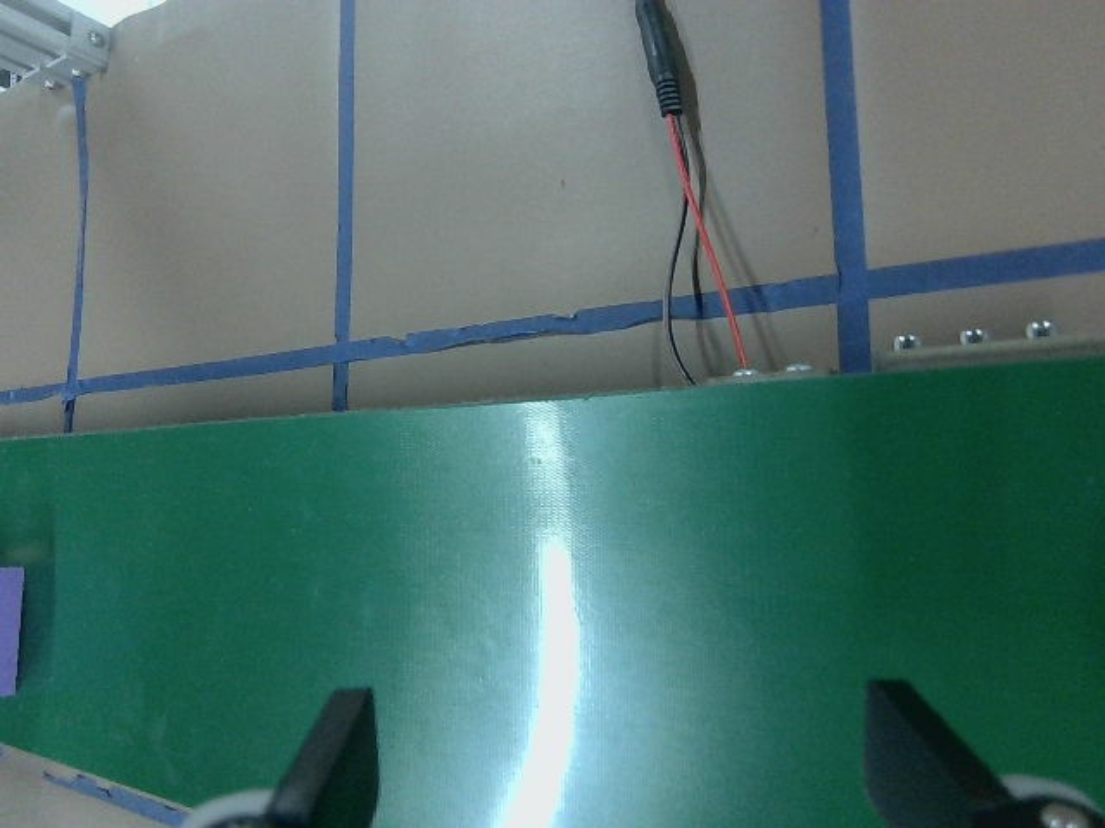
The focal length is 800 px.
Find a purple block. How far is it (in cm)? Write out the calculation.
Position in the image: (12, 573)
Endpoints: (12, 568), (12, 694)
Size in pixels = 694 - 568 = 126 px
Real size ~ 6.0 cm
Distance from the camera = focal length * real size / size in pixels = 800 * 6.0 / 126 = 38.1 cm
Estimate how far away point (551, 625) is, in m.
0.239
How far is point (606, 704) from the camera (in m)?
0.228
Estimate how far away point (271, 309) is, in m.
0.421
